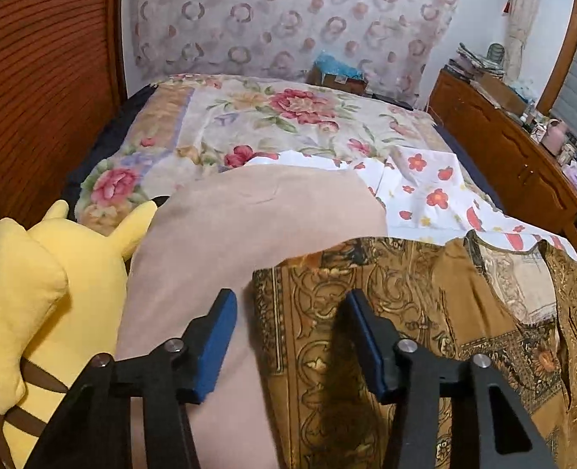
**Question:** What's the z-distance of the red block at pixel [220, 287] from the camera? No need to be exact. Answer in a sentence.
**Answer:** The camera can't see the red block from here.

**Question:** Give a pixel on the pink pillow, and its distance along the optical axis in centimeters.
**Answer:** [229, 253], 13cm

